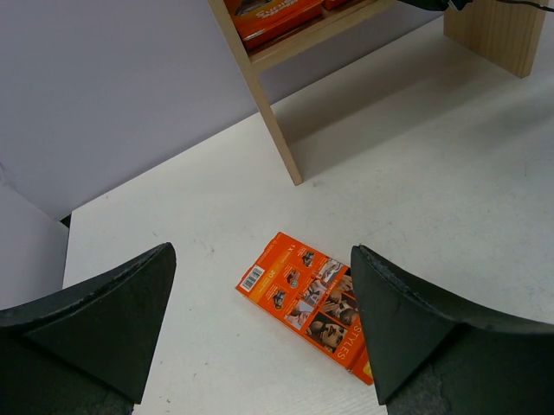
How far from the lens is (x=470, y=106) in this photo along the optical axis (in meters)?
0.520

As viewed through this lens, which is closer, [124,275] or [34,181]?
[124,275]

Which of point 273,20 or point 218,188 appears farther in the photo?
point 218,188

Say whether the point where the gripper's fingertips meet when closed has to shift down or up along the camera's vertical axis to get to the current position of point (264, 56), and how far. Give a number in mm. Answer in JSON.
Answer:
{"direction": "up", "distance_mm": 196}

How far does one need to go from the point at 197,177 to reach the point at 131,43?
0.248 m

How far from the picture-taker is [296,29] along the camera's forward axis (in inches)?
15.62

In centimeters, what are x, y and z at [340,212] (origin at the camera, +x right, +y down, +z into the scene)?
(9.3, 0.1, 48.8)

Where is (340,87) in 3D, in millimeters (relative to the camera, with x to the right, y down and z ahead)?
(127, -240, 658)

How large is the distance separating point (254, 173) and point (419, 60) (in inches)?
14.65

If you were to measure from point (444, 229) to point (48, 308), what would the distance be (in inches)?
16.87

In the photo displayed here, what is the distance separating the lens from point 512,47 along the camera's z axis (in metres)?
0.512

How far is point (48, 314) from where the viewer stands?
7.2 centimetres

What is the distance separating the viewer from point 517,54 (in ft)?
1.674

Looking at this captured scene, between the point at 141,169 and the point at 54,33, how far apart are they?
28.1 cm

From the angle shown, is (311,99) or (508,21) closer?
(508,21)

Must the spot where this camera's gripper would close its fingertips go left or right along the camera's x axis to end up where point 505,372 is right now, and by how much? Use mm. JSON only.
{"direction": "right", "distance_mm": 42}

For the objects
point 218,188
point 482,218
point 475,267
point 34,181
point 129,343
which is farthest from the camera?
point 34,181

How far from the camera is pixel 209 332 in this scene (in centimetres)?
44.7

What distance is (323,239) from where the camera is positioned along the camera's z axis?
0.470 m

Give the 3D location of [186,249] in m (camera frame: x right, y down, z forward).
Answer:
(-0.143, 0.061, 0.549)

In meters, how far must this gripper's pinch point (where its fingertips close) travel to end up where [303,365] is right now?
0.282

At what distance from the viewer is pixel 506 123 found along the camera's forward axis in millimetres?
478

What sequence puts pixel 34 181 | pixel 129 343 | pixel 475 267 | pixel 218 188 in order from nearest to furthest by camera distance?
pixel 129 343 → pixel 475 267 → pixel 218 188 → pixel 34 181

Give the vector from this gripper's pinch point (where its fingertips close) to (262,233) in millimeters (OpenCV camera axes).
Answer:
(-14, 15, 365)

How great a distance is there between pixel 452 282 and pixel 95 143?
64.2 cm

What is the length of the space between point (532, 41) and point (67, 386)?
25.49 inches

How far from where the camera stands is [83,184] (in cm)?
70.2
